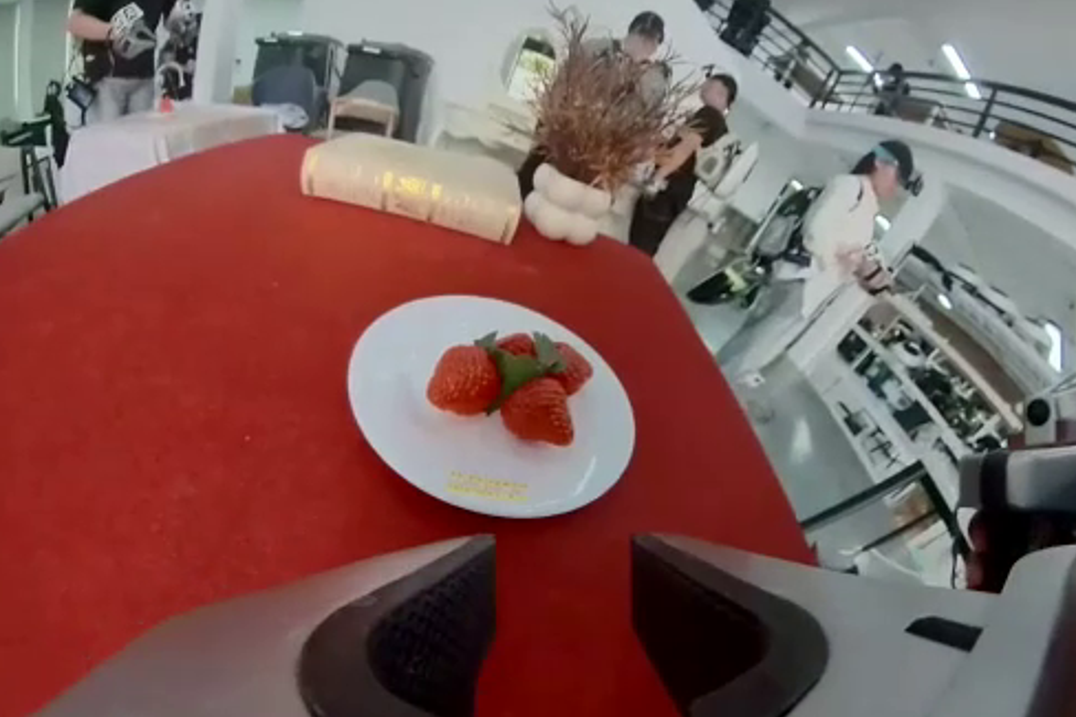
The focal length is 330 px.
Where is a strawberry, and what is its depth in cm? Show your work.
Pixel: (536, 411)
Endpoints: (501, 411), (569, 411)
Size in the image = 569 - 501 = 68 px
Physical size ≈ 3.0 cm
Depth = focal length · physical size / size in the image = 330 · 3.0 / 68 = 14.6 cm
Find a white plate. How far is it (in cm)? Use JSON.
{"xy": [464, 462], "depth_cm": 13.2}
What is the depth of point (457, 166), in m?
0.341
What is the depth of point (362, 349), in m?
0.144
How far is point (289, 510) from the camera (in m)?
0.096
